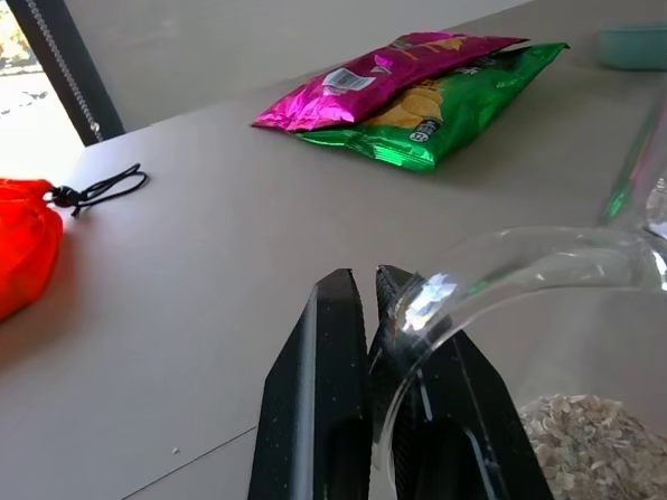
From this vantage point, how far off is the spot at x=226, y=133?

41.0 cm

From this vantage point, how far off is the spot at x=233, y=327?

21.1 cm

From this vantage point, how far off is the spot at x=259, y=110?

44.5 cm

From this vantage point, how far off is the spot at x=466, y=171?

28.9 cm

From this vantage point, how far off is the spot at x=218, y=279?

24.2 cm

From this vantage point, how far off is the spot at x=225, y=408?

17.7 cm

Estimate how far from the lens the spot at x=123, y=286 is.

24.9 cm

